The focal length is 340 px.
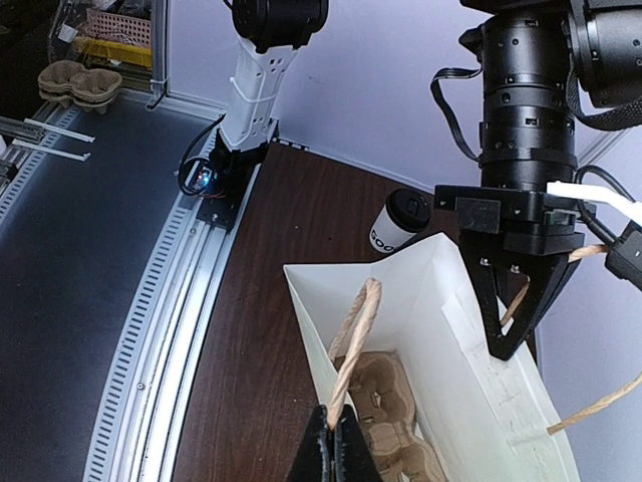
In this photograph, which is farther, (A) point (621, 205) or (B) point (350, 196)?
(B) point (350, 196)

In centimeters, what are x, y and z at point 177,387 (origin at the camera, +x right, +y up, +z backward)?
(-21.8, -21.7, -43.4)

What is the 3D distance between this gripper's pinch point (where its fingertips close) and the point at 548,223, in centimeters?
12.3

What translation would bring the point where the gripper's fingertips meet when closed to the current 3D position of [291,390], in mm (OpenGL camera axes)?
(-55, -178, -394)

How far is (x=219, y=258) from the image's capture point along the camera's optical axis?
1.824 ft

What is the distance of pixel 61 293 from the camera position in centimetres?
43.3

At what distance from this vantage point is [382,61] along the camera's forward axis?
1.929 ft

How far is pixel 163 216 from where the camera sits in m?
0.559

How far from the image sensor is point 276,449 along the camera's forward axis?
0.433 metres

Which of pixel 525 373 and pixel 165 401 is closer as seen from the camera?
pixel 525 373

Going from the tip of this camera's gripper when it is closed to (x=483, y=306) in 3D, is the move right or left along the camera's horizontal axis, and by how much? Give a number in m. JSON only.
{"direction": "right", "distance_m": 0.095}

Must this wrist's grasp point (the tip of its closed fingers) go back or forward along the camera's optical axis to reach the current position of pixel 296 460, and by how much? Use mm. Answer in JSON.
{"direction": "back", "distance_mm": 28}

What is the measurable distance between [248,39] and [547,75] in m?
0.313

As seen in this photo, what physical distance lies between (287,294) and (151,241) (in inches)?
9.87

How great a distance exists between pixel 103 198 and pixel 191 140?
0.221 metres

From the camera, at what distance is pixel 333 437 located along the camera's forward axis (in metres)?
0.079

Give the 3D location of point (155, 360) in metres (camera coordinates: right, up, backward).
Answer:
(-0.253, -0.182, -0.442)

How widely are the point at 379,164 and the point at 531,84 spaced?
2.225ft

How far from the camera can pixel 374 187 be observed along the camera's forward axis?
0.749 m

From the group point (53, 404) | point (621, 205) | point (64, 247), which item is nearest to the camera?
point (621, 205)

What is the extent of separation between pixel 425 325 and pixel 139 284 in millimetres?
440

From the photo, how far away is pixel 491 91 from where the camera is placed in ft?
0.540

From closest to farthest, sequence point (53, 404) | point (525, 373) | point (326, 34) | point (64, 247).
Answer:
point (525, 373)
point (53, 404)
point (64, 247)
point (326, 34)

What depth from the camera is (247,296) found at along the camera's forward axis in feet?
1.771

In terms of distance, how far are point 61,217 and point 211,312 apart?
33.7 cm

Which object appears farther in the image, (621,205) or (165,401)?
(165,401)

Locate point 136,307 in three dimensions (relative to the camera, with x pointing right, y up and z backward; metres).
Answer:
(-0.295, -0.108, -0.470)
